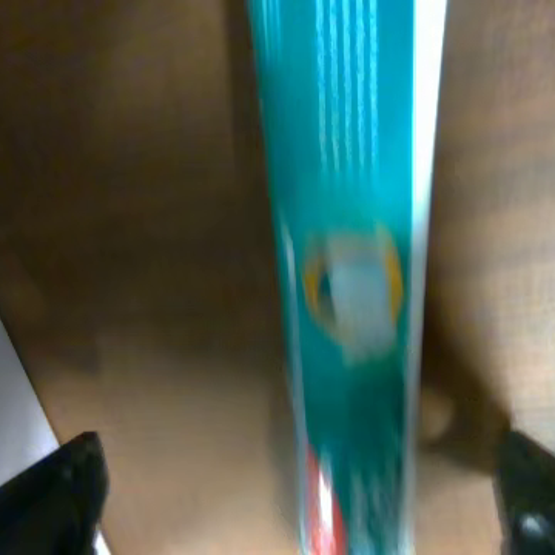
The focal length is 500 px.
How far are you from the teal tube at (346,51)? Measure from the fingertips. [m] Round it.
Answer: About 0.07 m straight-line.
